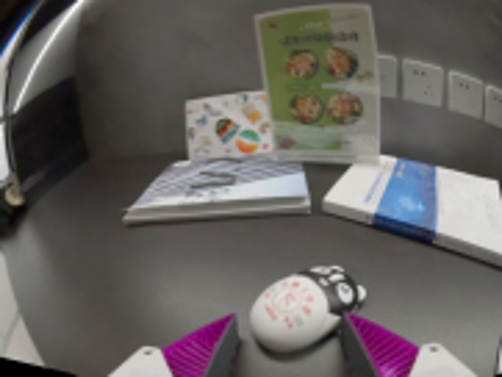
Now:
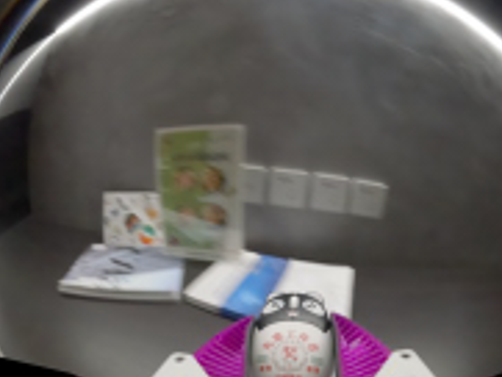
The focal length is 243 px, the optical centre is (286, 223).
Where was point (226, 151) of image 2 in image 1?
[353, 30]
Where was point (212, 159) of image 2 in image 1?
[336, 40]
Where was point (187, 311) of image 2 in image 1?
[326, 223]
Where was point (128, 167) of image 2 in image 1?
[217, 70]
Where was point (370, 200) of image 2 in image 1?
[501, 110]
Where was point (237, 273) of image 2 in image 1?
[382, 176]
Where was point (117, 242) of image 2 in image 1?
[207, 155]
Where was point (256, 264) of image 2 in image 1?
[398, 168]
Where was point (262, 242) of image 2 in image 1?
[397, 146]
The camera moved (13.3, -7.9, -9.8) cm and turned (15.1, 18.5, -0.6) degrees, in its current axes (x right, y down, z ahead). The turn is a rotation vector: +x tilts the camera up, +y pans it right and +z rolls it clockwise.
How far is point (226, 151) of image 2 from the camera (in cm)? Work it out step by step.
Same point in image 1: (353, 30)
Lens distortion: too large to triangulate
Depth by eye ≈ 49.0 cm
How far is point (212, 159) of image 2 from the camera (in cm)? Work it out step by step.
Same point in image 1: (336, 40)
Lens distortion: too large to triangulate
Depth by eye ≈ 49.7 cm
